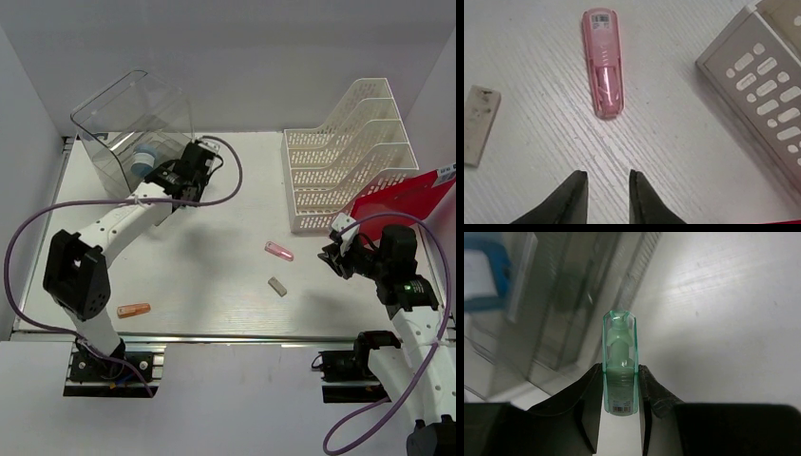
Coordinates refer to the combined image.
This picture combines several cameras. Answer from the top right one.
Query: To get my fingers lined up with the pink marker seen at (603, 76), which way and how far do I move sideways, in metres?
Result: left 0.011
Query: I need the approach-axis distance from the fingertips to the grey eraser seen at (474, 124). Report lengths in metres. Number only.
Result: 0.099
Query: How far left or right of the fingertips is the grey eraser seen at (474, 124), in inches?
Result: left 3.8
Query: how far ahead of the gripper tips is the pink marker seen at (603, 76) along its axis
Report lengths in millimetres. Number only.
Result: 144
